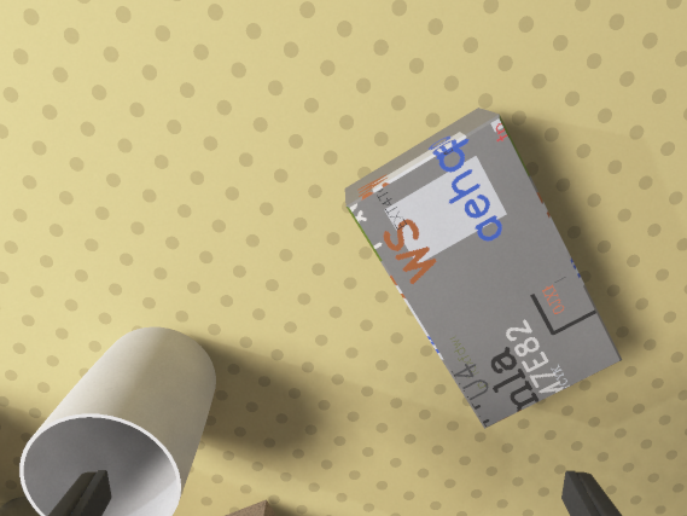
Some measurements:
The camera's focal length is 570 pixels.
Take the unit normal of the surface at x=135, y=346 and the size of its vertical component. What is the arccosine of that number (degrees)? ~88 deg
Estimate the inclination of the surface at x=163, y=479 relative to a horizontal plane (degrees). ~89 deg
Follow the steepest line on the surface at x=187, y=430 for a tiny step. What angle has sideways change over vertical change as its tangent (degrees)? ~1 deg
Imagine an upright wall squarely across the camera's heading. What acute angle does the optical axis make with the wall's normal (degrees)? ~71 deg
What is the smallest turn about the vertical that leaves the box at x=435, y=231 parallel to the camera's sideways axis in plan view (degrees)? ~59 deg
